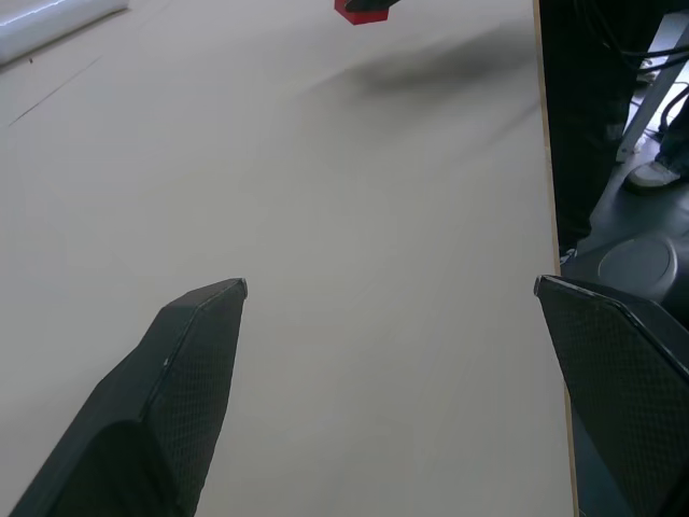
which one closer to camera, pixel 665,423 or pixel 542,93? pixel 665,423
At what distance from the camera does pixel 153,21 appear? 42.2 cm
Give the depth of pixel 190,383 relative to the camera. 6.8 cm
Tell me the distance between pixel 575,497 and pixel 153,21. 50.4 cm
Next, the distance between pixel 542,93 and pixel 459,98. 6.0 cm
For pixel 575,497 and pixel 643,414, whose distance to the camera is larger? pixel 575,497
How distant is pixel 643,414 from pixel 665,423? 0.4 cm
